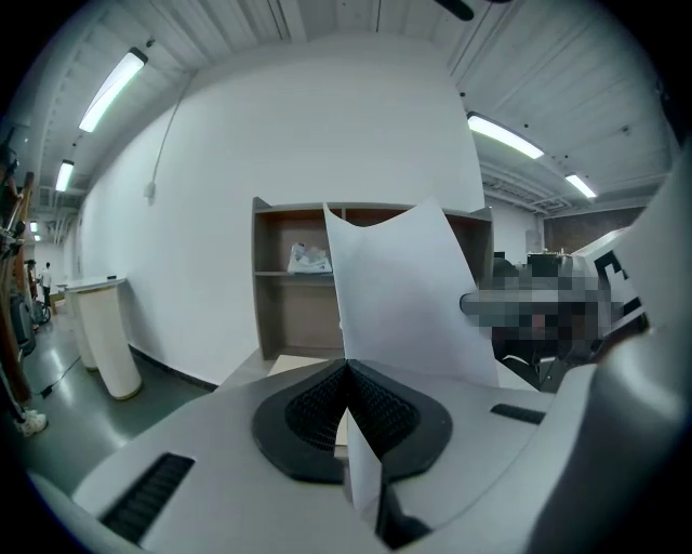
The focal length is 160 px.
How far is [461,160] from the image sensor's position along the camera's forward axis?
56.3cm

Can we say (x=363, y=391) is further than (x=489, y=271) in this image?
No

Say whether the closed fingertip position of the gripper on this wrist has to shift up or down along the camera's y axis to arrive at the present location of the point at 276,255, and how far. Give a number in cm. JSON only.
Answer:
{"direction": "up", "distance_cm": 14.5}

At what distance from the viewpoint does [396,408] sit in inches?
2.43

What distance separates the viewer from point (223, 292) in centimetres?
66.6

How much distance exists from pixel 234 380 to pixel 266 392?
1.846ft

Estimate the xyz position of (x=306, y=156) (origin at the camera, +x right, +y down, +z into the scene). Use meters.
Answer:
(-0.164, -0.518, 0.587)

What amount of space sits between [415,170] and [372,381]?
2.524 ft

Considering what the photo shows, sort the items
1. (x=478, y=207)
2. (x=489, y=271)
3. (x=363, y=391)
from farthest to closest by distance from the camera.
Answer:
(x=478, y=207) → (x=489, y=271) → (x=363, y=391)

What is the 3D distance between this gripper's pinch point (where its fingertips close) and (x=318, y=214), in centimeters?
52.8

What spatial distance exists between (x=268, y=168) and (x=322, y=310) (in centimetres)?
66.3

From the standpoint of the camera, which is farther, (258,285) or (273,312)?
(273,312)

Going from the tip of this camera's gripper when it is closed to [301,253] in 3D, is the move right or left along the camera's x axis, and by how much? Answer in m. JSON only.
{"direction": "left", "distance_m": 0.148}

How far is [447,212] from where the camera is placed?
0.476 meters

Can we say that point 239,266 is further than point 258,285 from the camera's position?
Yes

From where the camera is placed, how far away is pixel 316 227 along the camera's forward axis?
2.036 feet

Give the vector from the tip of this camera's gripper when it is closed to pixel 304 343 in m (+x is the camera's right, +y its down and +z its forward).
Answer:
(-0.187, 0.233, 0.566)

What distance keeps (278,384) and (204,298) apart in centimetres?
91.0

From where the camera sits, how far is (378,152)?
0.576 metres

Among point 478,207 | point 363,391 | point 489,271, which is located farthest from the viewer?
point 478,207

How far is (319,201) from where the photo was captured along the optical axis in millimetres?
611

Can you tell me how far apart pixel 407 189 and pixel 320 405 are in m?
0.724

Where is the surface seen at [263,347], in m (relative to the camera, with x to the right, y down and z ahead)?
(-0.311, 0.264, 0.554)

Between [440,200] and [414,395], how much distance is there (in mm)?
753

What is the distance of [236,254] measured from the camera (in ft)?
2.116

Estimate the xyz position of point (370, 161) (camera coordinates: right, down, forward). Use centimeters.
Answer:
(10.3, -48.0, 58.3)

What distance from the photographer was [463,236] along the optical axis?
1.959 ft
